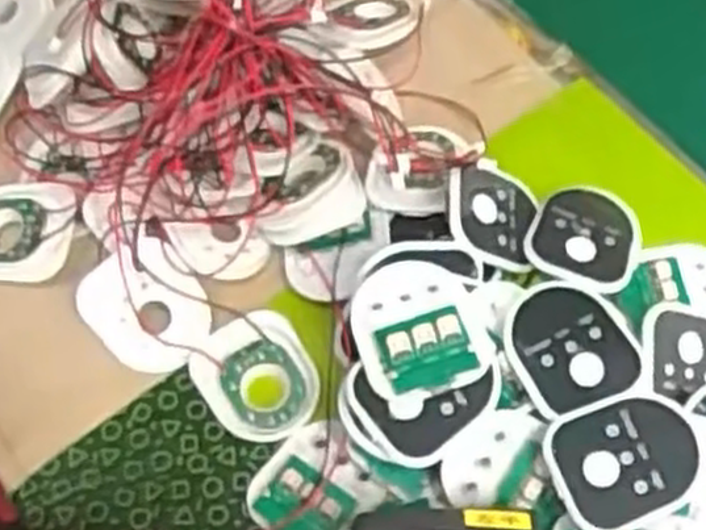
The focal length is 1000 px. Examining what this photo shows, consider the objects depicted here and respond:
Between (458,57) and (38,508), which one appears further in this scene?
(458,57)

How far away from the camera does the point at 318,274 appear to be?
1.497 feet

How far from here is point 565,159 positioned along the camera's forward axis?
502mm

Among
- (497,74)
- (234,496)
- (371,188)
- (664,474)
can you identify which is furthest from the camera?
(497,74)

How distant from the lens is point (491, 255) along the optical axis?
44.6 cm

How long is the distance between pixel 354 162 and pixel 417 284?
0.101 metres

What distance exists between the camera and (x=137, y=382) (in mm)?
452

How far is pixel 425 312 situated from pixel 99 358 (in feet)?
0.511

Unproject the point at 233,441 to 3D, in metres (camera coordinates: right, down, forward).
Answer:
(-0.052, 0.077, 0.436)

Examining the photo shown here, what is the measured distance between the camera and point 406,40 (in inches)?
19.46

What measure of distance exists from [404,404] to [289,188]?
12.7 cm

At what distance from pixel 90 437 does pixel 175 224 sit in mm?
101

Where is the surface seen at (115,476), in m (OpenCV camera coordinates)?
(-0.102, 0.091, 0.431)

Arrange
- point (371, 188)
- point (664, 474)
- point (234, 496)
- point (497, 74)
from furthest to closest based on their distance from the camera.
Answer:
point (497, 74), point (371, 188), point (234, 496), point (664, 474)

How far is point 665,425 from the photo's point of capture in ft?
1.253

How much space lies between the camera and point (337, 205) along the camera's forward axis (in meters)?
0.462

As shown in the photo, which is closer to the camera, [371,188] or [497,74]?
[371,188]

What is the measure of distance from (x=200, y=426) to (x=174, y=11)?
0.204 metres

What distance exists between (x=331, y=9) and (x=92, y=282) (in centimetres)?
19.4

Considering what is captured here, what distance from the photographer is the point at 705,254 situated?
46.4 centimetres

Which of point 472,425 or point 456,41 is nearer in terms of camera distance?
point 472,425

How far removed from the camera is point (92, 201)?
1.524 ft

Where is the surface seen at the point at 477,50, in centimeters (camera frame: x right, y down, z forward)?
(6.6, -11.3, 53.1)
